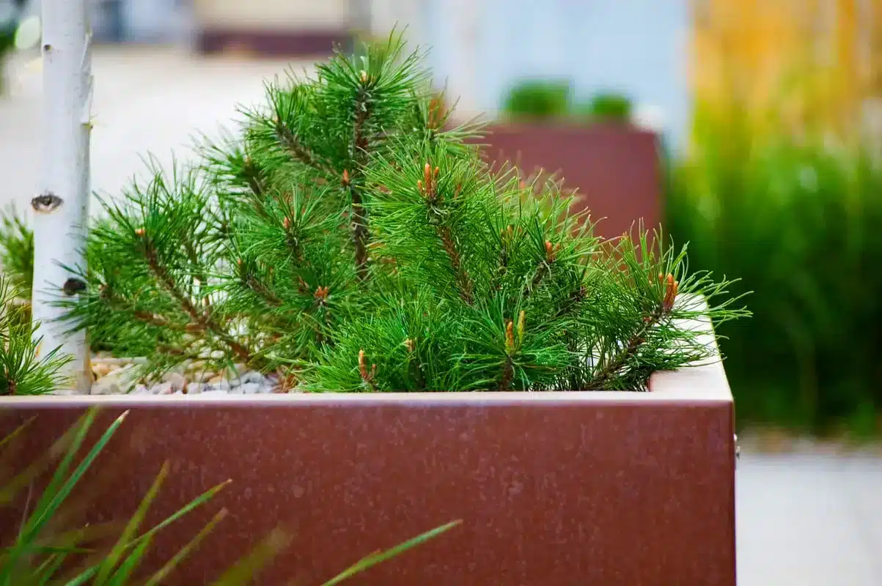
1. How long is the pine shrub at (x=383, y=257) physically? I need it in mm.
683mm
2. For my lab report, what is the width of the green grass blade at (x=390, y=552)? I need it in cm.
0.8cm
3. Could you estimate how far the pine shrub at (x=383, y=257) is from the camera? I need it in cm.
171.9cm
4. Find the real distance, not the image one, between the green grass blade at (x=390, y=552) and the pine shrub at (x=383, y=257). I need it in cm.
46.6cm
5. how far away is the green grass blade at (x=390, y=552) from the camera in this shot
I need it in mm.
1333mm
